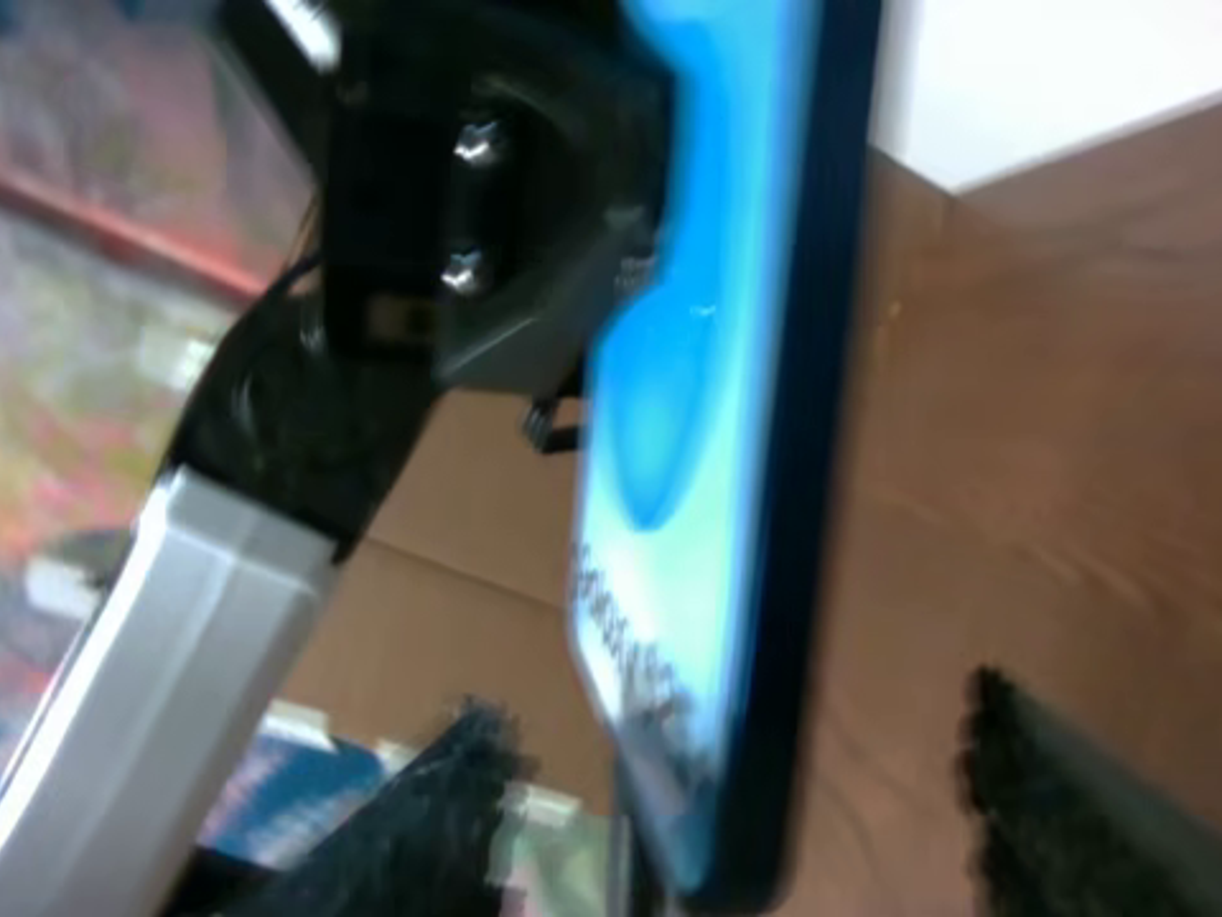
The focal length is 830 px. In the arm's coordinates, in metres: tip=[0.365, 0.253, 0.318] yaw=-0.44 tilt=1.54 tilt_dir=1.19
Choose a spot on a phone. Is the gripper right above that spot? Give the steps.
Phone: pixel (719, 357)
Where the gripper would land: (706, 758)
Error right in the image: about 0.043 m
Error up in the image: about 0.001 m
Image right, in the arm's axes = (cos(yaw), sin(yaw)) = (cos(-0.44), sin(-0.44)) = (0.905, -0.426)
Image up, in the arm's axes = (-sin(yaw), cos(yaw)) = (0.426, 0.905)
Move = error right * image right + error up * image up = 0.043 * (0.905, -0.426) + 0.001 * (0.426, 0.905) = (0.039, -0.017) m
New position = tip + move = (0.365, 0.253) + (0.039, -0.017) = (0.404, 0.236) m
Distance to move = sqrt(0.039^2 + (-0.017)^2) = 0.043 m
Lined up (within 0.02 m)? 0.043 >= 0.02, so no
